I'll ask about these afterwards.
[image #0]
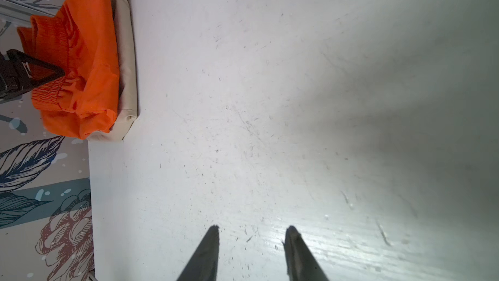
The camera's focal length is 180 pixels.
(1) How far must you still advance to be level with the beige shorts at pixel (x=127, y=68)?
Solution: about 28.6 cm
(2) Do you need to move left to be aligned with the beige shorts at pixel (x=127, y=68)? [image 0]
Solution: yes
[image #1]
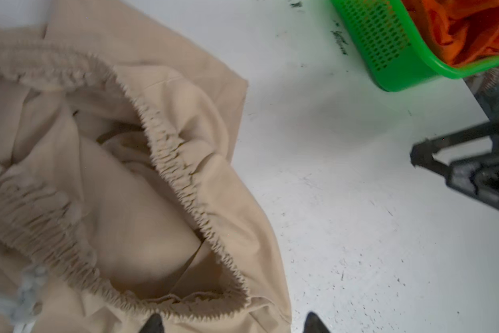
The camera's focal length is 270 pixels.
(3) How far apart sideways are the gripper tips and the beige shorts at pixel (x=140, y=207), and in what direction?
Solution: 7.2 cm to the left
